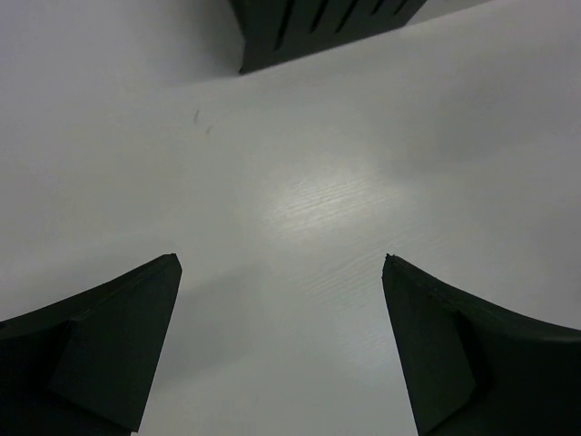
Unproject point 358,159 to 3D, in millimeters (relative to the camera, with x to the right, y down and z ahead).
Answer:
(66, -61, 367)

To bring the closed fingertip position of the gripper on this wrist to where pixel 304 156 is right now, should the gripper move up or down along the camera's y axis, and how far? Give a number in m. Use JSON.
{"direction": "up", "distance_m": 0.080}

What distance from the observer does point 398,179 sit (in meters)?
0.375

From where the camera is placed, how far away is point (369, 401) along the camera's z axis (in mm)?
355

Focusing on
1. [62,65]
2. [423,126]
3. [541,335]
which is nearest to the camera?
[541,335]

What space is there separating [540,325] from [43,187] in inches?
14.22

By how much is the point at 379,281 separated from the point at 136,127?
0.912ft

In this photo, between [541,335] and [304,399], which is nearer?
[541,335]

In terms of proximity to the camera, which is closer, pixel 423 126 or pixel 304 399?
pixel 304 399

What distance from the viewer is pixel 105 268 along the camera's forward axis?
314 mm

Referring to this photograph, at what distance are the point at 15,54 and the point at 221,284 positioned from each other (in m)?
0.272

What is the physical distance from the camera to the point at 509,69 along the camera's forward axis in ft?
1.349

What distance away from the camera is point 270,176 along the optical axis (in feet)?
1.141

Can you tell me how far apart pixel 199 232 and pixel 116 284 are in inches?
8.96

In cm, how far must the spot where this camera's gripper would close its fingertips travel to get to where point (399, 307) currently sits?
5.2

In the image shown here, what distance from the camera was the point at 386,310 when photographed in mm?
363

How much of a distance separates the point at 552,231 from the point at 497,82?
7.25 inches

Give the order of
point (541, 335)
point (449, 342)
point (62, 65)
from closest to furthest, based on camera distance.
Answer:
point (541, 335)
point (449, 342)
point (62, 65)

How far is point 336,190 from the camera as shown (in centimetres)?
36.1

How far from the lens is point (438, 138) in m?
0.387

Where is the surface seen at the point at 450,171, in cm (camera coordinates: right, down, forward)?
(17.2, -5.2, 38.8)

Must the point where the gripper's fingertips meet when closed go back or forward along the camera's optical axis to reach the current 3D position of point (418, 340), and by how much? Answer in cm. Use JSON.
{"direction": "back", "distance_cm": 4.1}

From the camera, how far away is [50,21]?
31.7cm

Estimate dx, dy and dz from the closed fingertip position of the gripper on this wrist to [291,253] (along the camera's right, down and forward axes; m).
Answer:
(0.005, 0.016, 0.199)

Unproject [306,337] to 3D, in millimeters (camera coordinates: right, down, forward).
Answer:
(12, 116, 346)

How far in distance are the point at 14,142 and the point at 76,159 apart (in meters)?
0.052

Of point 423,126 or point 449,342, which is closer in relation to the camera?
point 449,342
